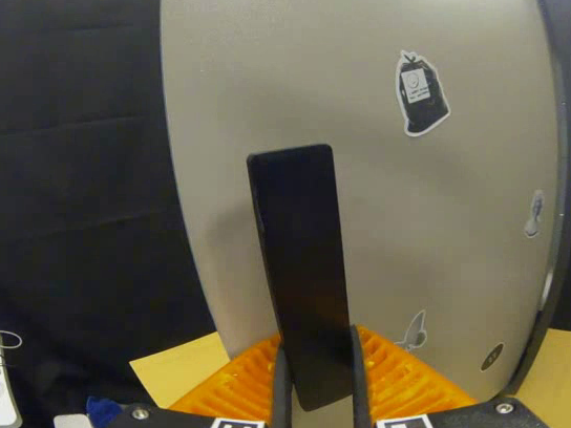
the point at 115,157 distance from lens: 110.0 cm.
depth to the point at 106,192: 110.2 cm.
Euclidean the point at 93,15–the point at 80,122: 49.4 cm.
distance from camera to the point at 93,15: 95.5 cm.
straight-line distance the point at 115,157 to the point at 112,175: 7.2 cm.
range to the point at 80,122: 103.0 cm.
